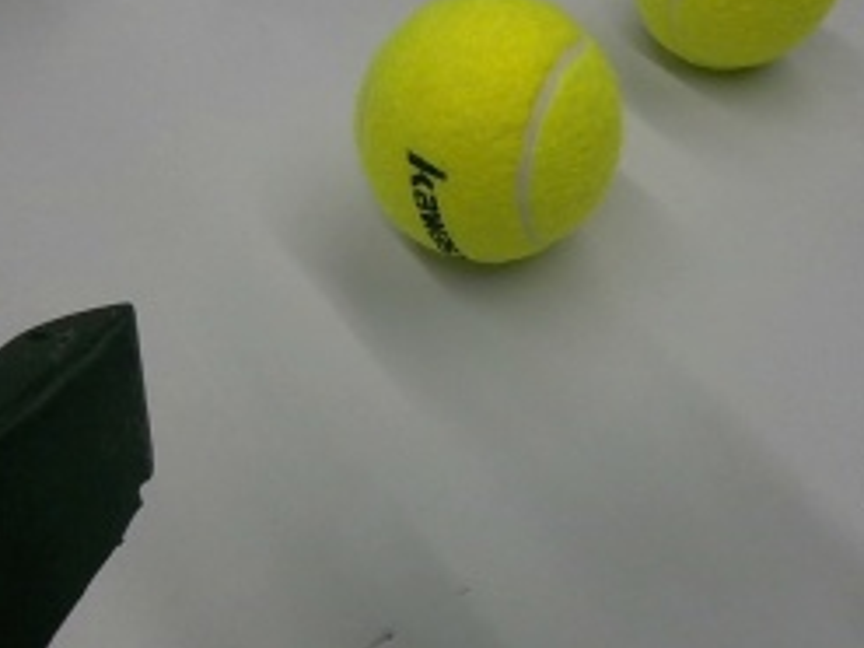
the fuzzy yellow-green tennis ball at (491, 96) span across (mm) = 61
